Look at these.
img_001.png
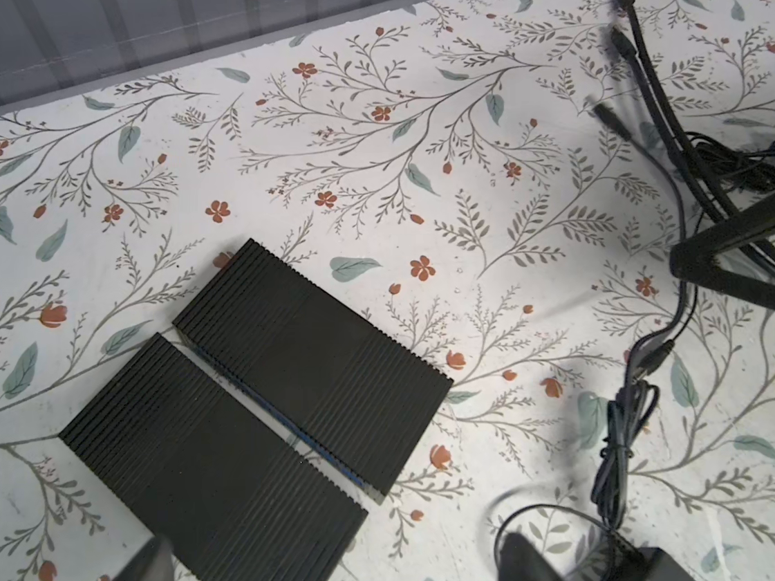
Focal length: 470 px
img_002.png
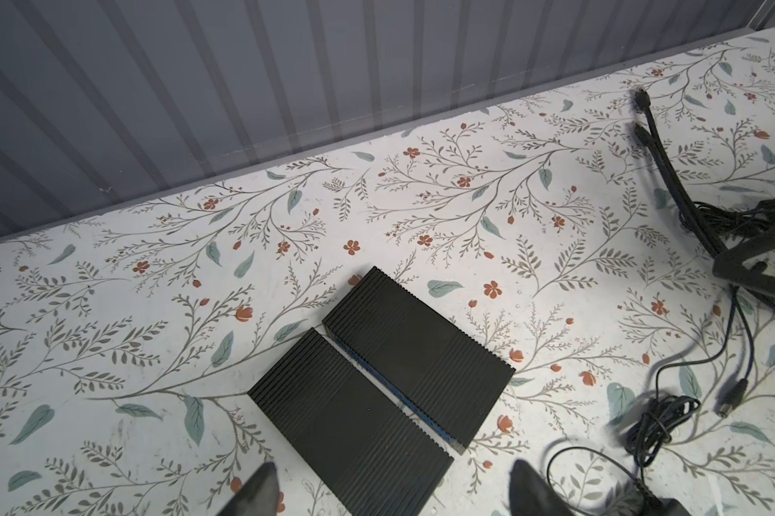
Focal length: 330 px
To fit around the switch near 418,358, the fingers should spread 2.6 inches.
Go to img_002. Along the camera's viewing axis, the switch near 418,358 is 9.9 inches out.
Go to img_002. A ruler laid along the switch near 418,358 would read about 5.4 inches.
